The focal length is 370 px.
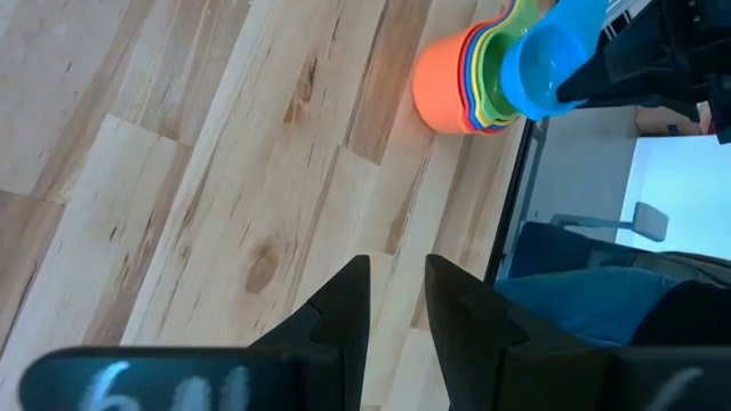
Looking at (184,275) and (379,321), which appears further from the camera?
(379,321)

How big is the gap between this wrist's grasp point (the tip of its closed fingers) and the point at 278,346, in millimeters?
58

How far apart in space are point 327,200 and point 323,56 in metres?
0.101

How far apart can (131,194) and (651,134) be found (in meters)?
3.858

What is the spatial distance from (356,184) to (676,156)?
3.594 meters

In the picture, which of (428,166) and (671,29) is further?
(428,166)

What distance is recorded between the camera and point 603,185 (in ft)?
9.194

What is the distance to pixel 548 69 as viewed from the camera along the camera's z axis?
257 millimetres

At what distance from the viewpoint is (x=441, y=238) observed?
13.92 inches

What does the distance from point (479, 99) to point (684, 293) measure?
734mm

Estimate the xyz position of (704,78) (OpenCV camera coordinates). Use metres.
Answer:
(0.202, -0.079, 0.220)

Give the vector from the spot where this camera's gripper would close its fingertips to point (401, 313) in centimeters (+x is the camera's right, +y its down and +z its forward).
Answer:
(2.0, 7.4, 22.0)

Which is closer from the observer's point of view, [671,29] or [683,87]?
[671,29]

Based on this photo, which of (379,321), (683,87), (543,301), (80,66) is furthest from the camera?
(543,301)

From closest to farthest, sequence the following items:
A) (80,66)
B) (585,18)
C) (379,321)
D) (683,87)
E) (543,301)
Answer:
(80,66) → (683,87) → (585,18) → (379,321) → (543,301)

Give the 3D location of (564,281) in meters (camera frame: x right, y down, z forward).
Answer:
(0.480, 0.176, 0.896)

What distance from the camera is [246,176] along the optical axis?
23.2 cm

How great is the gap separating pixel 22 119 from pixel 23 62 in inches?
1.00

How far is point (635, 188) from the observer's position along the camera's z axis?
9.822 ft

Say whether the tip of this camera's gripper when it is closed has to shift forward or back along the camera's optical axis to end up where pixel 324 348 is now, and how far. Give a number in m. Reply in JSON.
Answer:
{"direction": "back", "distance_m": 0.054}

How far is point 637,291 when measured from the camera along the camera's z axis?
2.456ft

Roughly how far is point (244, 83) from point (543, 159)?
2.298m

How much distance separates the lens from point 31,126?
0.168m

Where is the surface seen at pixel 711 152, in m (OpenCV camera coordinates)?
(2.579, -0.426, 2.750)

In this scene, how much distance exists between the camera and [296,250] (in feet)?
0.850

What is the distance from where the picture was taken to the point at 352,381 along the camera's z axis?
0.067 metres

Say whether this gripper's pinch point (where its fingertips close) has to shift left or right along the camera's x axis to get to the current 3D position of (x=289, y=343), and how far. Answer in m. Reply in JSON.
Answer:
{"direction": "left", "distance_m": 0.022}
